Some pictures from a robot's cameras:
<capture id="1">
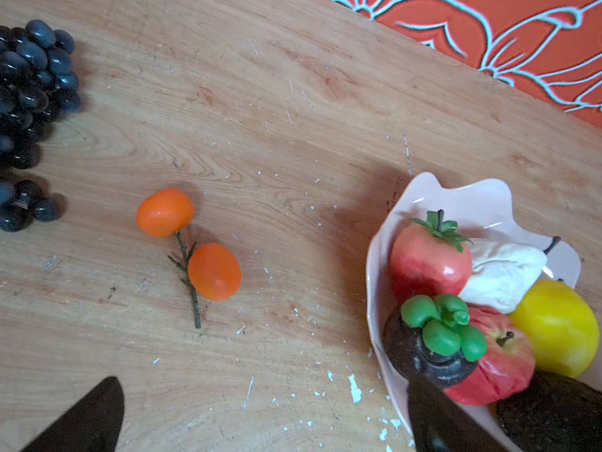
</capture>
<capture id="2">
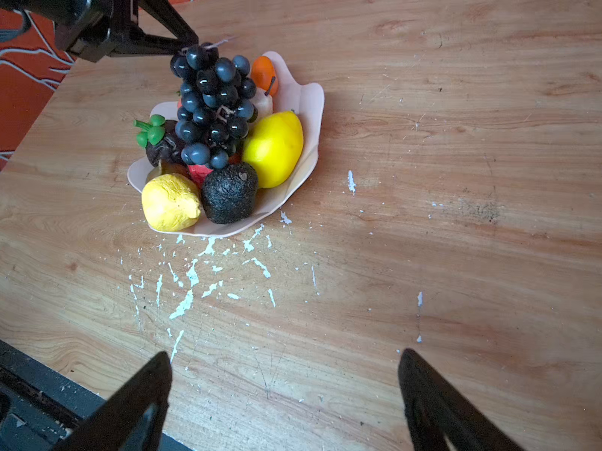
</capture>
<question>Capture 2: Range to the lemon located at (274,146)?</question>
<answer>Roughly 26.6 centimetres.</answer>
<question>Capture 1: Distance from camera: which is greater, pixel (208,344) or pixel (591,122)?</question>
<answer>Pixel (591,122), it's more distant.</answer>
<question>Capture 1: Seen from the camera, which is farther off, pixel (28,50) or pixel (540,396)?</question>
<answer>Pixel (540,396), it's more distant.</answer>
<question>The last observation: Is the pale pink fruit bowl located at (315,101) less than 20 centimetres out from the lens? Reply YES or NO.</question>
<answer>NO.</answer>
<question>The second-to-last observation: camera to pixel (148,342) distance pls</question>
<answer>Pixel (148,342) sits about 20.7 centimetres away.</answer>
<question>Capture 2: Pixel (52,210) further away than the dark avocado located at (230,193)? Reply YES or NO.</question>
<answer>YES.</answer>
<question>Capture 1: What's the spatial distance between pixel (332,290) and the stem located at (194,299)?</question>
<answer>Straight line: 12.9 centimetres.</answer>
